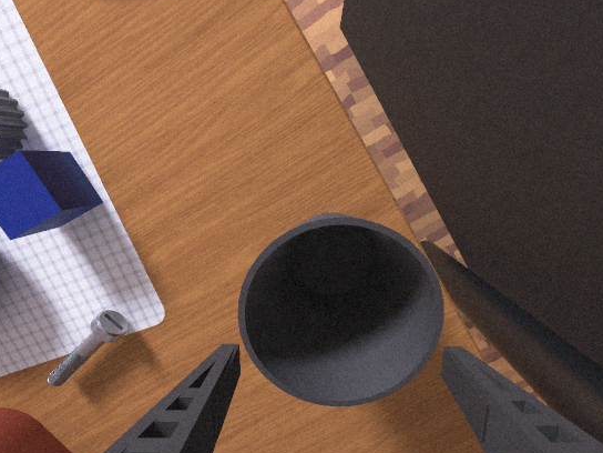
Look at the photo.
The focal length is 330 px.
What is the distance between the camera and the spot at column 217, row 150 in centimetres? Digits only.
21.9
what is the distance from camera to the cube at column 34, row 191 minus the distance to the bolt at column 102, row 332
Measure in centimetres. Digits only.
-3.3
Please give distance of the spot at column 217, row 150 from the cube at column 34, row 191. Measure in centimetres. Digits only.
10.4
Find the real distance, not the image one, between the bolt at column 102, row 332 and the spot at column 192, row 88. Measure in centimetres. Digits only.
17.2
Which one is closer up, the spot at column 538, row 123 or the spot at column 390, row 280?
spot at column 390, row 280
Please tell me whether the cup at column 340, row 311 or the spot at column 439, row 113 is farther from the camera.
spot at column 439, row 113
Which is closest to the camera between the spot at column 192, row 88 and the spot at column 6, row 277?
spot at column 192, row 88
